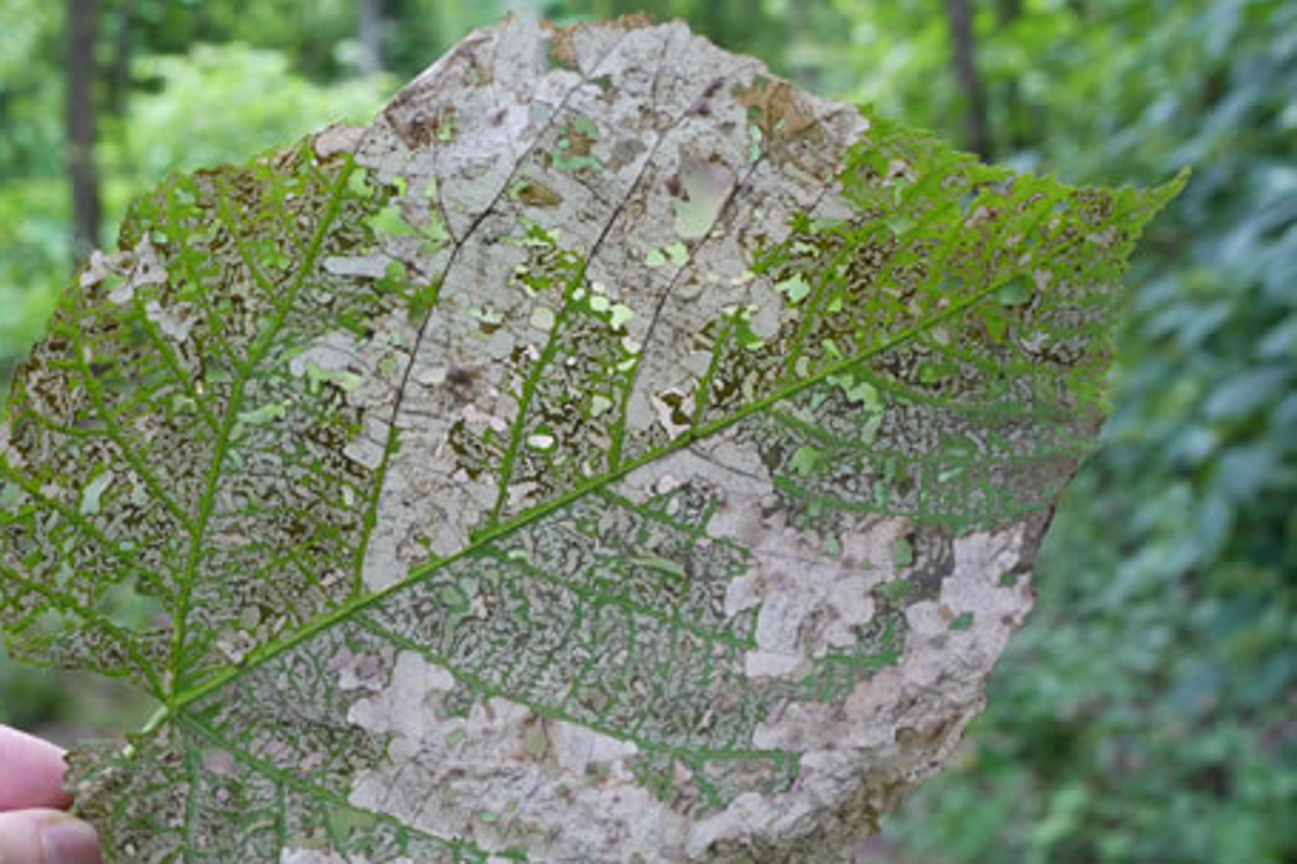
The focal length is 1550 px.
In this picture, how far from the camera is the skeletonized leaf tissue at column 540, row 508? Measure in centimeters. approximately 30.9 cm
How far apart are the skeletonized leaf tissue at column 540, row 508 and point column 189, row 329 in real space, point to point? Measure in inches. approximately 3.0 in
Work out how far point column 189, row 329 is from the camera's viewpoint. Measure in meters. approximately 0.301 m
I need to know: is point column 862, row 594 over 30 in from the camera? no
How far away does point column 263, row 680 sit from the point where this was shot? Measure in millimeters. approximately 318 mm
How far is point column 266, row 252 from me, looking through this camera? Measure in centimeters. approximately 29.9 cm
